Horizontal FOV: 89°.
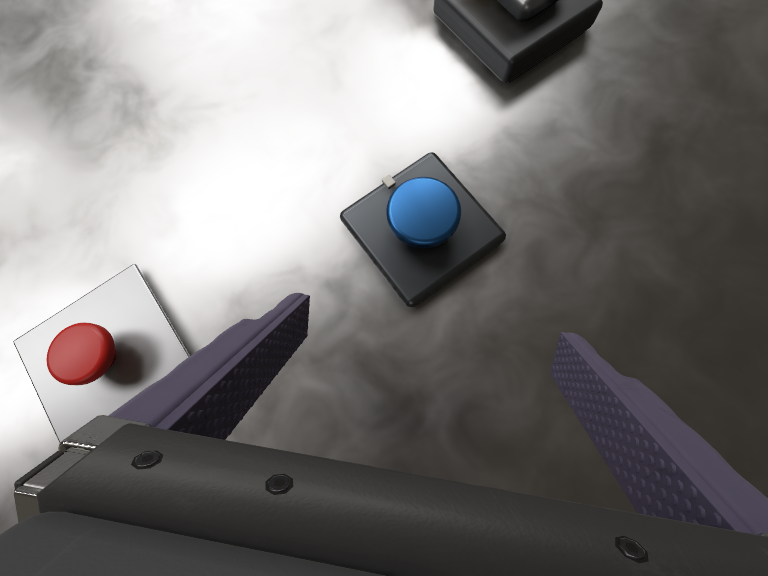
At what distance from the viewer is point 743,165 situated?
331 mm

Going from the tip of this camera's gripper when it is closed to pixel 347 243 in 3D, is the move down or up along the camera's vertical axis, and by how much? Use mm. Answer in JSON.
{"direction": "up", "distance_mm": 61}

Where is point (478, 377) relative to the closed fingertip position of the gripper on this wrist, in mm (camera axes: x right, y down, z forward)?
(47, 43, 89)

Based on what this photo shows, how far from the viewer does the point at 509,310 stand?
0.307 meters

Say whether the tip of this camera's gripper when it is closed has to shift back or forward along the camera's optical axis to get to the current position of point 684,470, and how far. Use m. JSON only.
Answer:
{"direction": "back", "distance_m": 0.103}

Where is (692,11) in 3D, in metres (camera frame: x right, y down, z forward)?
(0.293, -0.263, 0.374)

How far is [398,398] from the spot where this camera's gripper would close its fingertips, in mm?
106

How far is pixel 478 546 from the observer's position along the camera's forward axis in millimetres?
60

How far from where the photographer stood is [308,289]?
31.7 cm

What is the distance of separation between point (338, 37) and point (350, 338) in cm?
29.3

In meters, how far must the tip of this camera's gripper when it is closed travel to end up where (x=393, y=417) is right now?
0.111

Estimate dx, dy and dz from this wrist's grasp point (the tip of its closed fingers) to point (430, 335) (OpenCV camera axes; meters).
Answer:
(0.012, 0.013, 0.098)

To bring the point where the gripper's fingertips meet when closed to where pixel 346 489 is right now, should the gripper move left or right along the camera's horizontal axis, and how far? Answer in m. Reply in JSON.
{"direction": "left", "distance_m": 0.030}

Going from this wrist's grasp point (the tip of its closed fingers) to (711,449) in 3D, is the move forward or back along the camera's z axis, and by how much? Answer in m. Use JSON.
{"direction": "back", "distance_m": 0.094}

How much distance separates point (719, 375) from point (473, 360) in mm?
179

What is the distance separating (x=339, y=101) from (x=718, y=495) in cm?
36.8

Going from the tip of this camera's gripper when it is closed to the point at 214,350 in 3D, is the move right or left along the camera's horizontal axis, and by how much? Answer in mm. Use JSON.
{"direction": "left", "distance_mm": 81}

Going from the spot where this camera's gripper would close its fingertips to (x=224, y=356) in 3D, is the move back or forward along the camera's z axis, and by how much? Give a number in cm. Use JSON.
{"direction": "back", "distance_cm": 7.6}

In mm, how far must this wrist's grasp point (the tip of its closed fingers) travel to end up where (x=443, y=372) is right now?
101

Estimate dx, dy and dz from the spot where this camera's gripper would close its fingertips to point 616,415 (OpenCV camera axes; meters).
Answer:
(0.056, 0.020, -0.070)
